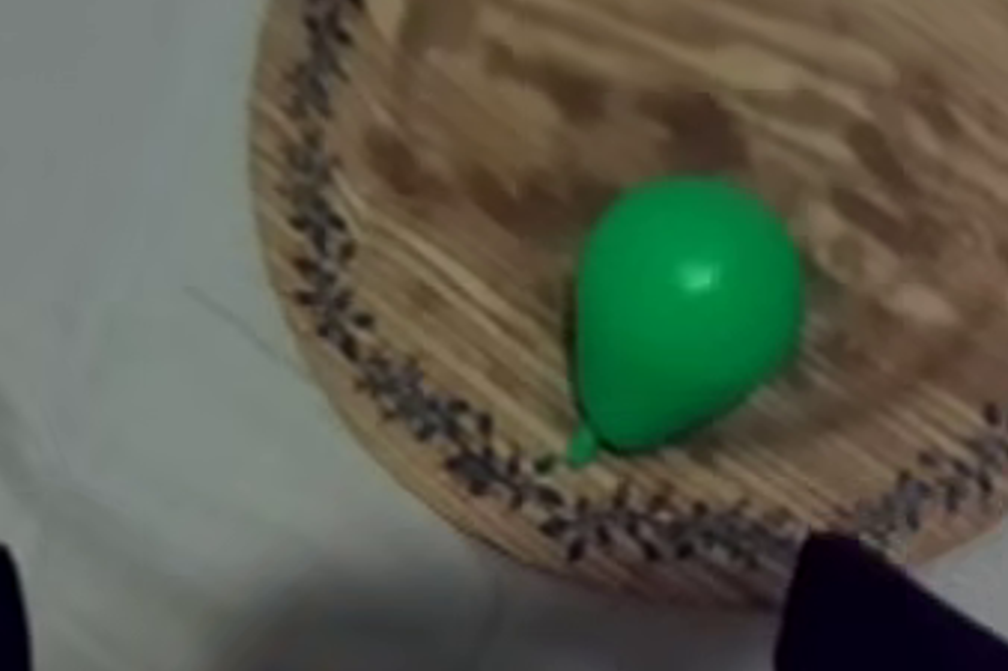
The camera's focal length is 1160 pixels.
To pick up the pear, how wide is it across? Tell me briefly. To grasp the pear, the gripper must open about 3 in.
